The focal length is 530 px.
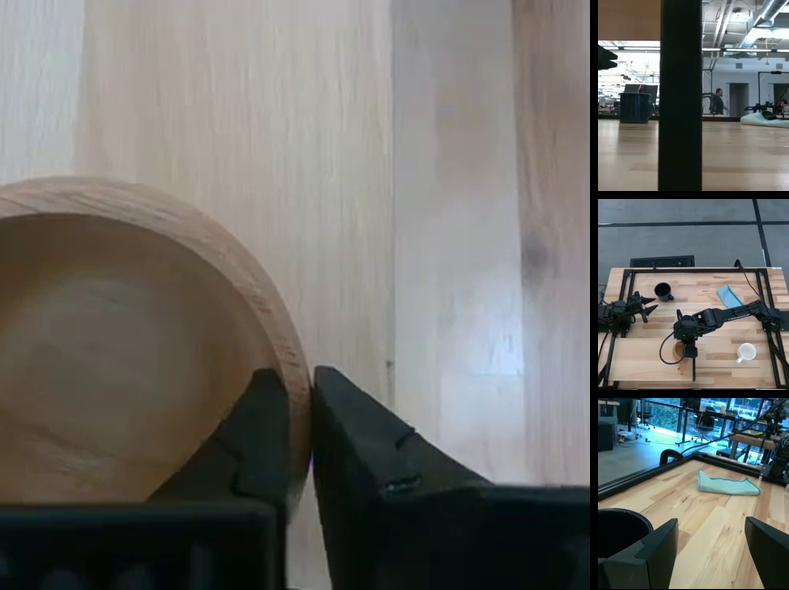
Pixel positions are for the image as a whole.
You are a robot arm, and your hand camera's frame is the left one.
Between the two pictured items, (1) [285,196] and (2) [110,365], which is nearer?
(2) [110,365]

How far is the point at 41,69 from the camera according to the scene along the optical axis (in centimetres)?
18.1

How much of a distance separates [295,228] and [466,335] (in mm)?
170

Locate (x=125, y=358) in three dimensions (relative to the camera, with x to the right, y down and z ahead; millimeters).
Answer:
(-43, 16, 129)

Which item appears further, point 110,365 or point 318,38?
point 318,38

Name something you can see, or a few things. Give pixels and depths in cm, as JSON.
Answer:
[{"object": "wooden cup", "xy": [53, 386], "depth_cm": 12.8}]

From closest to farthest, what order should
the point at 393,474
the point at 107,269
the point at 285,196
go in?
the point at 393,474 → the point at 107,269 → the point at 285,196

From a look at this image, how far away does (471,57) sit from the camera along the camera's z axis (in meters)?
0.326

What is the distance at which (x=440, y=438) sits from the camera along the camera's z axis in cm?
29.6

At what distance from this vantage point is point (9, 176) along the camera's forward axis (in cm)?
17.6

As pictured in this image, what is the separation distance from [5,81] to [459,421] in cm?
26.8

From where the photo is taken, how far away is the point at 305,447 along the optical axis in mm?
92

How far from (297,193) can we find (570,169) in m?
0.212

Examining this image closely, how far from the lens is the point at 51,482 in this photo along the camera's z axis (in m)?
0.127

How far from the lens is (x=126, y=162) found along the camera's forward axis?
174 millimetres

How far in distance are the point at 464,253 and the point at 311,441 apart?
0.794 ft

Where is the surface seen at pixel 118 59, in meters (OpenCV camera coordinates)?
(-0.062, -0.082, 0.180)

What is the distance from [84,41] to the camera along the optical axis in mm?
182
